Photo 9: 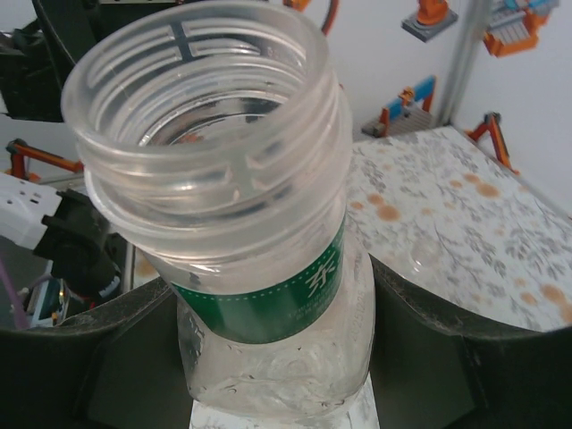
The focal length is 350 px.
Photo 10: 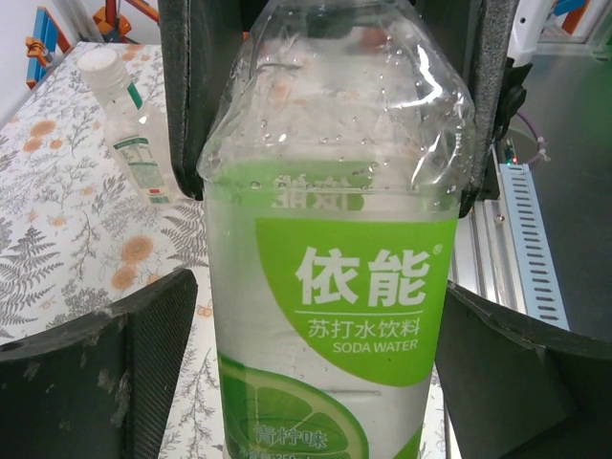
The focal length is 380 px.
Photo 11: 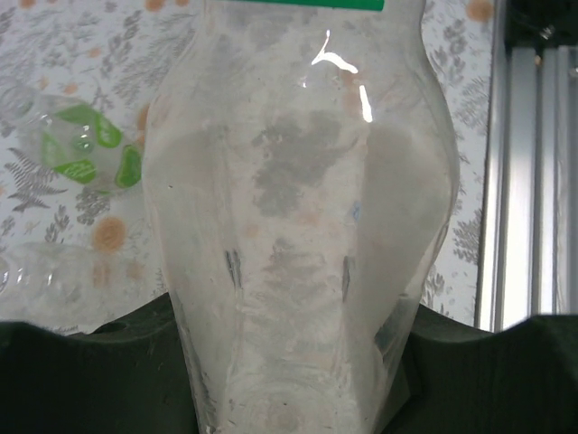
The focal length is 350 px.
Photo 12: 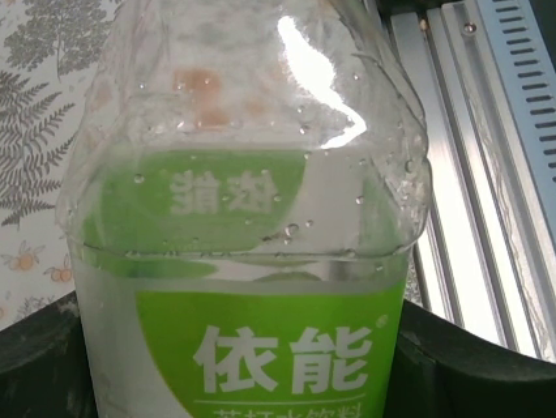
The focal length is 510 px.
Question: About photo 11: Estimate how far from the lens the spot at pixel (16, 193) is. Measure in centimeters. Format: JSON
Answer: {"estimate_cm": 42.2}

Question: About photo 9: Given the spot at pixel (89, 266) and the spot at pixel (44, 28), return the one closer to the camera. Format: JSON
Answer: {"estimate": "spot at pixel (44, 28)"}

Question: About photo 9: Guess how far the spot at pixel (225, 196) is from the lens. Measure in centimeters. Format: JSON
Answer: {"estimate_cm": 6.3}

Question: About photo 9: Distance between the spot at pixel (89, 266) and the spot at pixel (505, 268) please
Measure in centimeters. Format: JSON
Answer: {"estimate_cm": 58.3}

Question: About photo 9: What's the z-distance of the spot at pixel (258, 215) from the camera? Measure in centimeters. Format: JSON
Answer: {"estimate_cm": 6.6}

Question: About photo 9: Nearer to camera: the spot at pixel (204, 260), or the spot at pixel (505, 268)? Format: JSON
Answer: {"estimate": "spot at pixel (204, 260)"}

